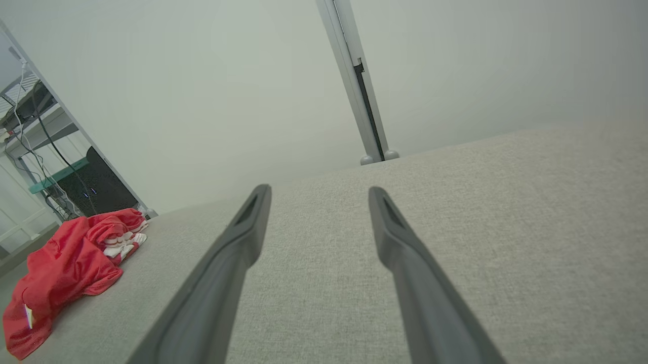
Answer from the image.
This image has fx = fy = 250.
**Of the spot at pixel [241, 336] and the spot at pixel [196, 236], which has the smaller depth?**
the spot at pixel [241, 336]

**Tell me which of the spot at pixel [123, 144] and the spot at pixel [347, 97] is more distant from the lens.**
the spot at pixel [123, 144]

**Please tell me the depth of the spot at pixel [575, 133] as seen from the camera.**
299 millimeters

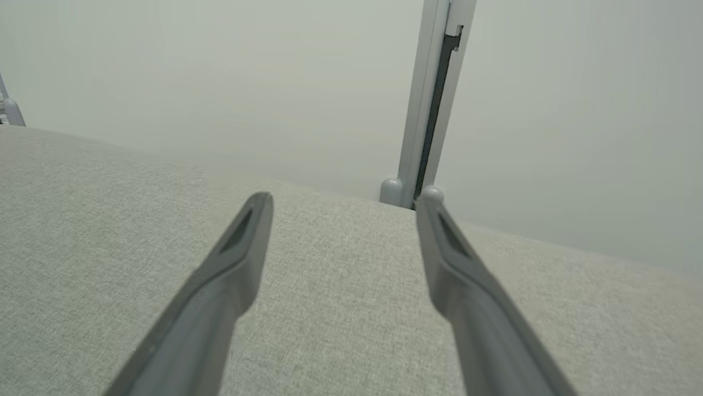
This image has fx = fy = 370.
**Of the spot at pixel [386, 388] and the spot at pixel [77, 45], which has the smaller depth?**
the spot at pixel [386, 388]

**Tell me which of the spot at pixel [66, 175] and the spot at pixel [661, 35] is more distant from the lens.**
the spot at pixel [661, 35]

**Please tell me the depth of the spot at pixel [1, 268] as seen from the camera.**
238 millimeters

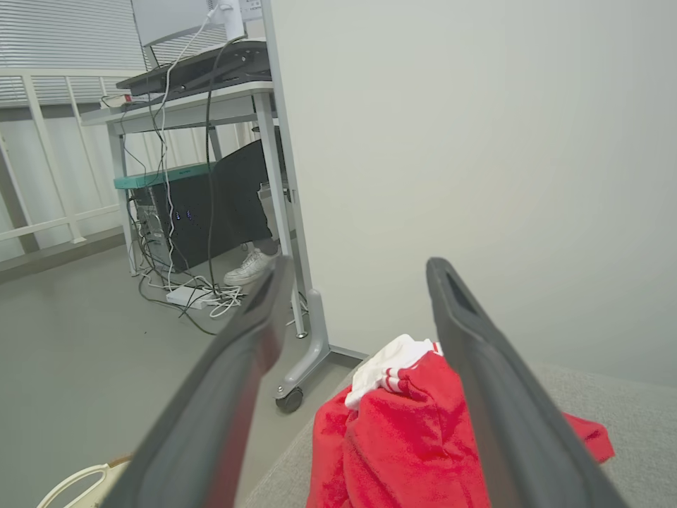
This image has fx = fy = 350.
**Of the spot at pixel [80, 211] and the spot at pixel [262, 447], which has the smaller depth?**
the spot at pixel [262, 447]

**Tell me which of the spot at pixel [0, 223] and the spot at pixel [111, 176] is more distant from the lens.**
the spot at pixel [111, 176]

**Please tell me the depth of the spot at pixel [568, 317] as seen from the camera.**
586 millimeters

